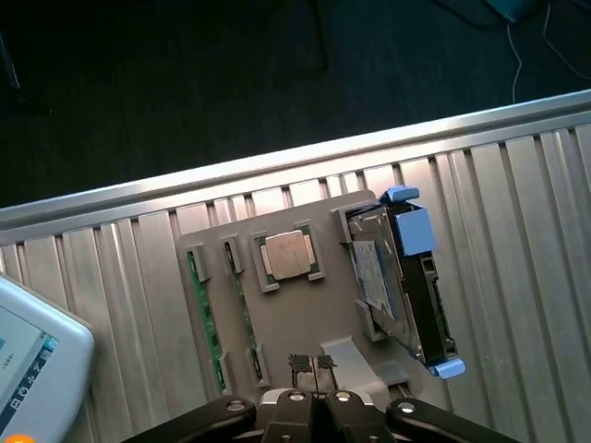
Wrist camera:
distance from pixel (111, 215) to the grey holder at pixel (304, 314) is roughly 0.22 m
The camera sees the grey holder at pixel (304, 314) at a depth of 0.36 m.
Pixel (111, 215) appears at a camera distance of 0.37 m.
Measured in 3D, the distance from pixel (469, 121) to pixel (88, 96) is 1.25 m.
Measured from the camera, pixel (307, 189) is 0.38 m away.
